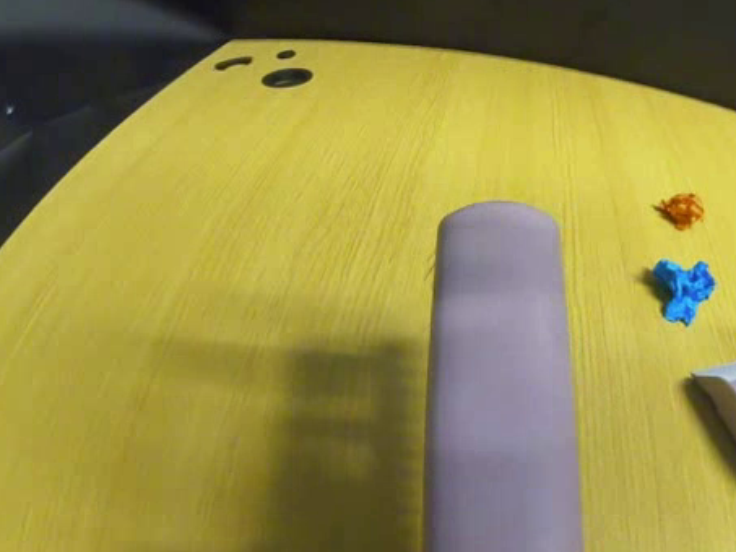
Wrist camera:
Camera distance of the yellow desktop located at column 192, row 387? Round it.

~11 in

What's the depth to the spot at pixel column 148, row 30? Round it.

~22 in

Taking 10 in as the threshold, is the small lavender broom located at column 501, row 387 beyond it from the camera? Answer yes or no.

no

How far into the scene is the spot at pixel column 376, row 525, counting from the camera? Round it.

~8 in

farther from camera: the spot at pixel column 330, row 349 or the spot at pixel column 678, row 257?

the spot at pixel column 678, row 257

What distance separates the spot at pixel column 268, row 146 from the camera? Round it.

~17 in

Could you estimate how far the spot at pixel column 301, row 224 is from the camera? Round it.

~14 in

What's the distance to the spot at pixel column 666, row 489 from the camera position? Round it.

~8 in

